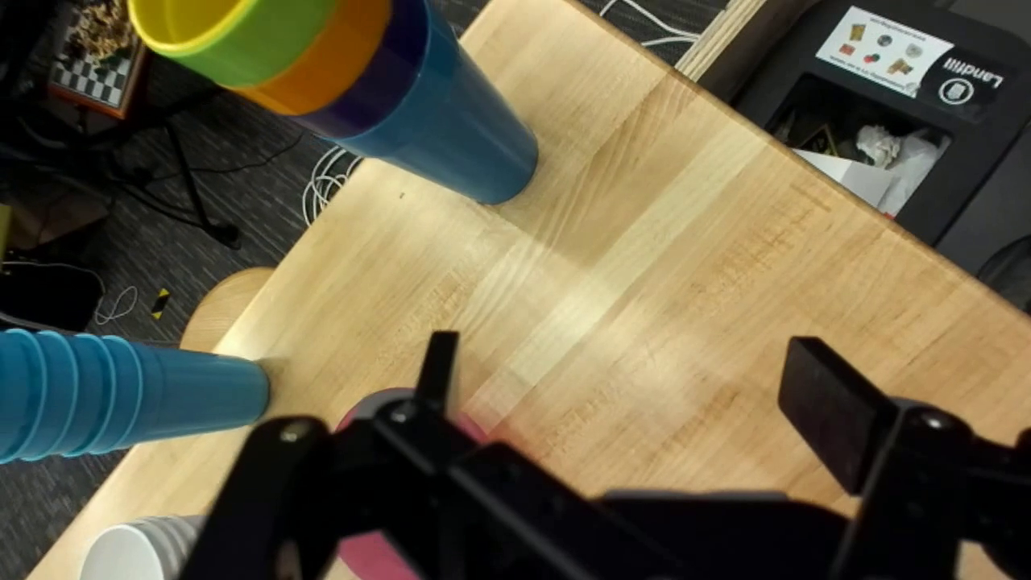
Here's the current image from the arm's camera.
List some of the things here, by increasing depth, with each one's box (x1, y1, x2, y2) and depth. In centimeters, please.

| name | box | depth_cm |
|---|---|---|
| multicolored stacked cups | [129, 0, 538, 204] | 24.9 |
| multicolored stacked cups | [0, 329, 269, 463] | 33.9 |
| white stacked cups | [80, 516, 205, 580] | 34.7 |
| crumpled white paper | [856, 126, 902, 169] | 71.7 |
| wooden stool | [180, 267, 274, 352] | 136.0 |
| chessboard | [50, 14, 147, 118] | 169.6 |
| white cable | [301, 146, 362, 226] | 186.3 |

